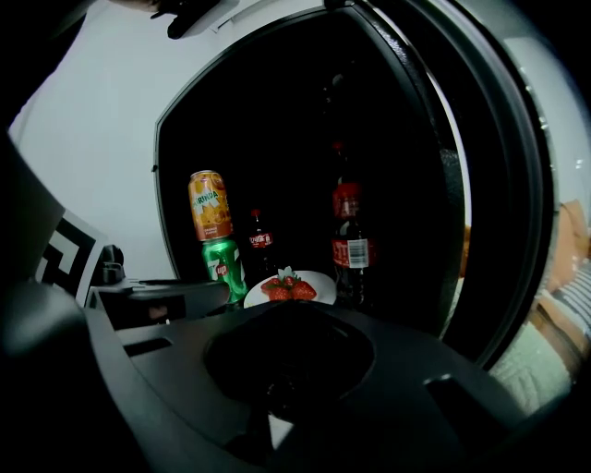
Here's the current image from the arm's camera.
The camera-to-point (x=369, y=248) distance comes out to 132 millimetres.
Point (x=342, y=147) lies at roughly 191 millimetres from the camera.
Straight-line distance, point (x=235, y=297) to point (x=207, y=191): 177 millimetres.
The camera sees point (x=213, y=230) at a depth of 194 millimetres.
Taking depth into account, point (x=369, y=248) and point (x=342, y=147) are 161 millimetres apart.
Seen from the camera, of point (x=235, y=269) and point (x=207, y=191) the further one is point (x=235, y=269).
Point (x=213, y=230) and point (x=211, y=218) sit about 18 millimetres from each other.
